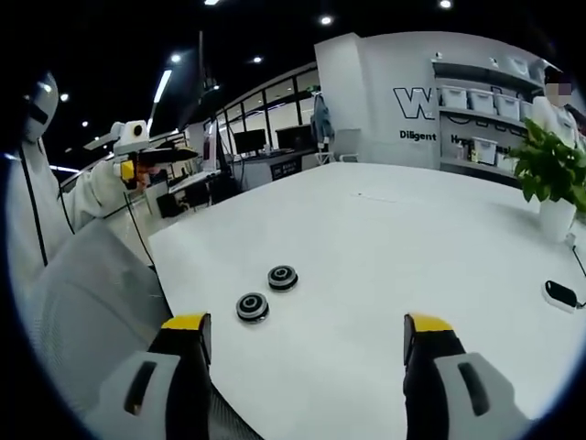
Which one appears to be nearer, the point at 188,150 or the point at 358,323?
the point at 358,323

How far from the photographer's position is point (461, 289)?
0.651ft

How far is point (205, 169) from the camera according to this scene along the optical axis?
0.922 m

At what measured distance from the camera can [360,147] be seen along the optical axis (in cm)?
231.2

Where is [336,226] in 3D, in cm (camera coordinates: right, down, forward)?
(7.3, 0.4, 42.3)

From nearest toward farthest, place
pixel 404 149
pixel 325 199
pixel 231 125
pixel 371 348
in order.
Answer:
pixel 371 348 → pixel 325 199 → pixel 404 149 → pixel 231 125

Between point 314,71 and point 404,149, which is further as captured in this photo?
point 314,71

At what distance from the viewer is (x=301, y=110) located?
340.6 centimetres

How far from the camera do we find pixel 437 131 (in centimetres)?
181.2

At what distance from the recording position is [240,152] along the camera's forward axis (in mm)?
2638

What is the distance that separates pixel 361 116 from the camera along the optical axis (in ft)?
7.172

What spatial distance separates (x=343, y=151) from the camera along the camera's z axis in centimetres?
239.1

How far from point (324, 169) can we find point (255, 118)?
13.621 ft

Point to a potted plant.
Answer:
(549, 165)

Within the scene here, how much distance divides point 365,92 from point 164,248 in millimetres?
2680

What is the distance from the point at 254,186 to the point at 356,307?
247.5 cm

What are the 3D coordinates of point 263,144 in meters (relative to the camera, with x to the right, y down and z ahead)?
(-0.630, -1.265, 2.813)

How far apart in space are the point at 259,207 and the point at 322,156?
7.097ft
